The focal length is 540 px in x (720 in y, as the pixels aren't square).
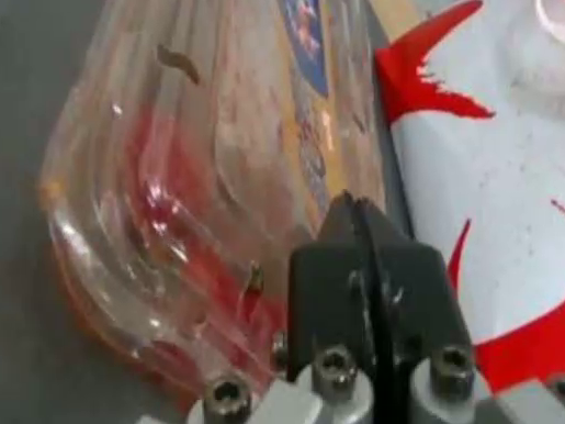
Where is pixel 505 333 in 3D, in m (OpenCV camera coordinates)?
(0.107, 0.043, 0.248)

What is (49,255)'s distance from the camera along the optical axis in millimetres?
118

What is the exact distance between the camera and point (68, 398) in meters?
0.105

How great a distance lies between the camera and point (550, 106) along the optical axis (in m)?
0.257

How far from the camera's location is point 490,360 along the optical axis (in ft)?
0.826

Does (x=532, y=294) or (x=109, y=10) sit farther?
(x=532, y=294)

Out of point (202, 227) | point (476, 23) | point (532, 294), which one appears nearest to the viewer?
point (202, 227)

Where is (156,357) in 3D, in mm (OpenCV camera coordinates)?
(-28, 24, 120)

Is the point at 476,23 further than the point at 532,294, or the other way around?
the point at 476,23

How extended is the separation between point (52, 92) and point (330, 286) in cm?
7.2

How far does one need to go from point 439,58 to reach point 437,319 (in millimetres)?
263

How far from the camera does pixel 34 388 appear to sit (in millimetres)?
100

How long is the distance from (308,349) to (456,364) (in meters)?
0.027

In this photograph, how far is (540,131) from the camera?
257 mm

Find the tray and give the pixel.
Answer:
(200, 113)

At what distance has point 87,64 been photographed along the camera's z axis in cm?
13.5

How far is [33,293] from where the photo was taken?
0.106 meters
